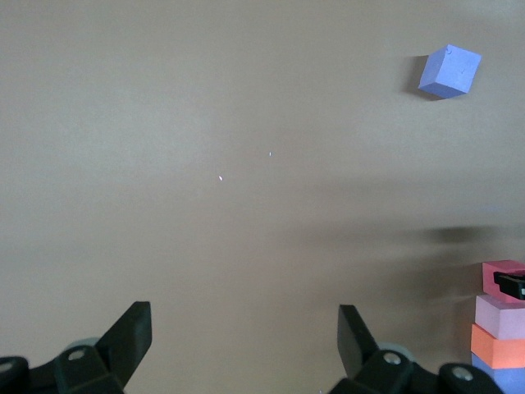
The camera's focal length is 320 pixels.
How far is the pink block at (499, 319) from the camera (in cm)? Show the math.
Actual span ≈ 6.7 cm
Edge pixels: (499, 300), (499, 339)
Span in pixels = 339 - 300 = 39 px
Distance from the camera = focal length * actual span / span in pixels = 320 * 6.7 / 39 = 55.0 cm
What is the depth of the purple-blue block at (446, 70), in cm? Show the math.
Actual span ≈ 8.3 cm
Edge pixels: (426, 63), (473, 80)
Span in pixels = sqrt((473 - 426)^2 + (80 - 63)^2) = 50 px
Distance from the camera = focal length * actual span / span in pixels = 320 * 8.3 / 50 = 53.1 cm
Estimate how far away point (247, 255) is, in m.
0.606
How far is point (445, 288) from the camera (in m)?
0.628
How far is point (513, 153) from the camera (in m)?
0.594
